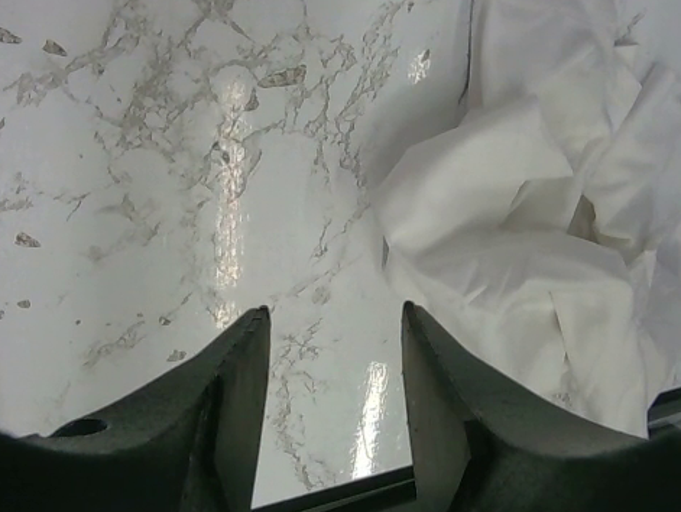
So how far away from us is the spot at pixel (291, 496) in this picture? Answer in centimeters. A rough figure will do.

The spot at pixel (291, 496) sits about 42cm away.

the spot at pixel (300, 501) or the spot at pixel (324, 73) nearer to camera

The spot at pixel (324, 73), by the look of it.

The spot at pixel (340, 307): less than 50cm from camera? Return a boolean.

true

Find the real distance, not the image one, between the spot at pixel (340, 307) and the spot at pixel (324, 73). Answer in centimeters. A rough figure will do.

Approximately 15cm.

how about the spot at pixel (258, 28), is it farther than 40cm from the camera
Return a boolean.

false

